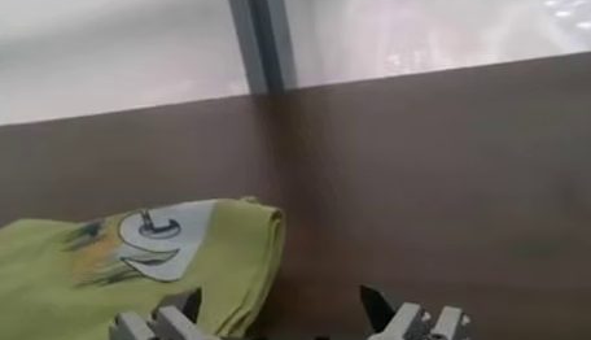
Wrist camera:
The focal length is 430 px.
[request] What is the distance between the point at (517, 218) and the point at (388, 35), measured point to point (m)? Round it.
[reply] 0.51
[request] Seen from the camera, which is farther off, the point at (189, 164) or the point at (66, 113)?
[reply] point at (66, 113)
[request] the point at (517, 218) or the point at (388, 35) nearer to camera
[reply] point at (517, 218)
[request] Tell me: the point at (118, 181) or the point at (36, 17), which is nearer the camera?
[reply] point at (118, 181)
[request] I'd like the distance from the camera to the point at (135, 194). Use m. Round it.
[reply] 0.47
